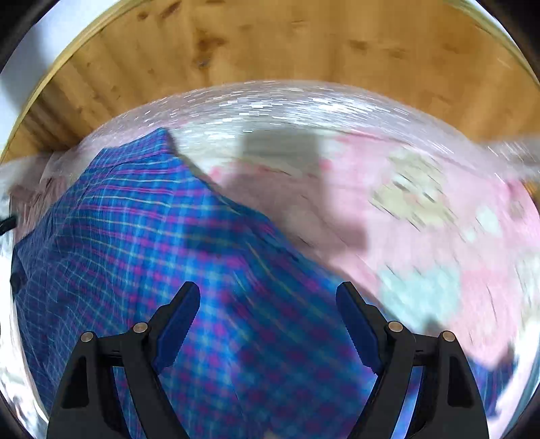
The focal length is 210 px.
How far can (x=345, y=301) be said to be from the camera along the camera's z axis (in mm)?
96

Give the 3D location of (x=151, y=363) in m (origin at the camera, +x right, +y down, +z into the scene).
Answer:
(-0.040, 0.046, 0.051)

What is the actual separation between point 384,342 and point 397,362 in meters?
0.012

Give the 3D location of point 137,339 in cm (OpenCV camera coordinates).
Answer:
(-5.0, 4.2, 5.8)

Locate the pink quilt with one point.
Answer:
(422, 220)

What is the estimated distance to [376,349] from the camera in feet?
0.188

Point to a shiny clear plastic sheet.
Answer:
[287, 101]

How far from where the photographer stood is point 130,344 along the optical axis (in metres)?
0.055

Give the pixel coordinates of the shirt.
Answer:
[142, 236]

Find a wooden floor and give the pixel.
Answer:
[270,44]

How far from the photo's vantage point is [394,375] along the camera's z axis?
4.3cm

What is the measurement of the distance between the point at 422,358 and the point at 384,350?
1.9 centimetres

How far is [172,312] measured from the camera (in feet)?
0.250

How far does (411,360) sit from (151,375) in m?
0.084

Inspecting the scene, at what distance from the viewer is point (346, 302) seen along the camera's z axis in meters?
0.093

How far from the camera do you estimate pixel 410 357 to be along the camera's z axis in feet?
0.157

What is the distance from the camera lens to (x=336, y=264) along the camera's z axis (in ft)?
0.634
